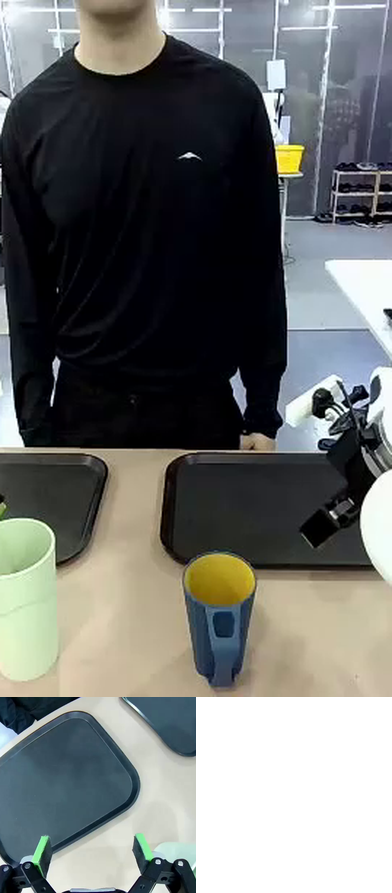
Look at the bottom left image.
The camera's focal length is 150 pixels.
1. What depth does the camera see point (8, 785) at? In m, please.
around 0.305 meters
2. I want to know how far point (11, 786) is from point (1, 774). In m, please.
around 0.054 meters
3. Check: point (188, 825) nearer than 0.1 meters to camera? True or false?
false
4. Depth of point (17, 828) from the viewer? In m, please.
around 0.283 meters
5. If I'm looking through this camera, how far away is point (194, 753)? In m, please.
around 0.285 meters
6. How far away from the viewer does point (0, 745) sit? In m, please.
around 1.394 meters
